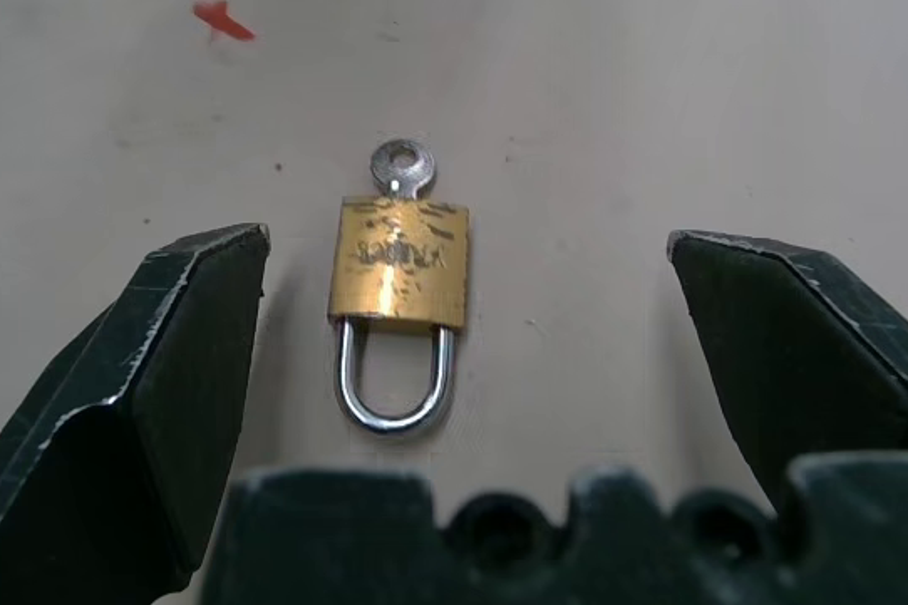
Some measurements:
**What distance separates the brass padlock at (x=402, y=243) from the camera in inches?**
4.6 in.

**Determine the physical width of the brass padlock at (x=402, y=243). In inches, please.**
0.9 in.

